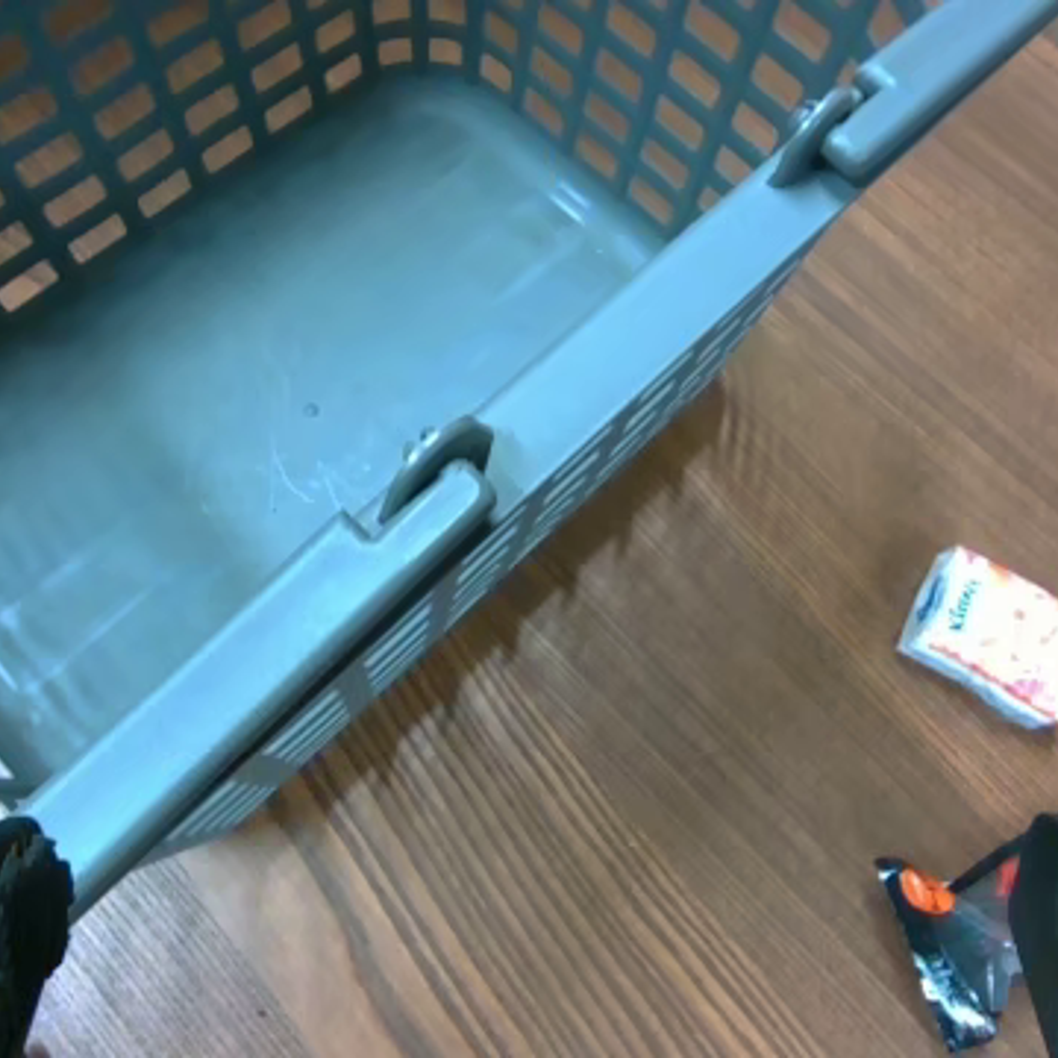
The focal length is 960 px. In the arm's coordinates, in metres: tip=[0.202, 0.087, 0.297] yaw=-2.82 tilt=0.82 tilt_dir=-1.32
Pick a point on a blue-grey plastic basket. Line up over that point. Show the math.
Blue-grey plastic basket: pixel (72, 265)
Spot straight below the gripper: (475, 888)
Error right in the image ≈ -0.186 m
Error up in the image ≈ 0.253 m
Image right, in the arm's axes = (cos(yaw), sin(yaw)) = (cos(-2.82), sin(-2.82)) = (-0.949, -0.316)
Image up, in the arm's axes = (-sin(yaw), cos(yaw)) = (0.316, -0.949)
Move = error right × image right + error up × image up = -0.186 × (-0.949, -0.316) + 0.253 × (0.316, -0.949) = (0.256, -0.181) m
Target = tip + move = (0.202, 0.087) + (0.256, -0.181) = (0.458, -0.094) m
Length of the move = √(0.256² + (-0.181)²) = 0.314 m
Lined up already (within 0.02 m)? 0.314 ≥ 0.02, so no
